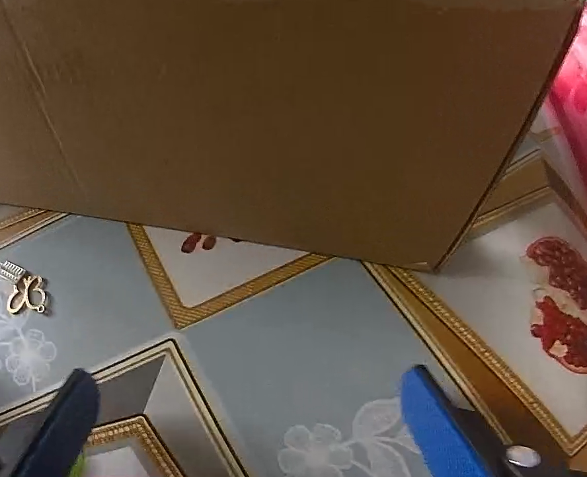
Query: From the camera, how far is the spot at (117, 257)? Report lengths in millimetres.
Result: Around 163 millimetres.
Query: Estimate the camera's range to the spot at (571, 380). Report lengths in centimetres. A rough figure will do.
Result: Around 14 centimetres.
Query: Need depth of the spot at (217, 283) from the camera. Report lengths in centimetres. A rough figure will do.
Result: Around 16 centimetres.
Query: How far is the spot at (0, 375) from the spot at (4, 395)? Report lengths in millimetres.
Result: Around 9 millimetres.
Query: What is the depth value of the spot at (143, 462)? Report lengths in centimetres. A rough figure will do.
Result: Around 12 centimetres.
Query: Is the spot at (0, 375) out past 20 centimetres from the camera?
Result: No.
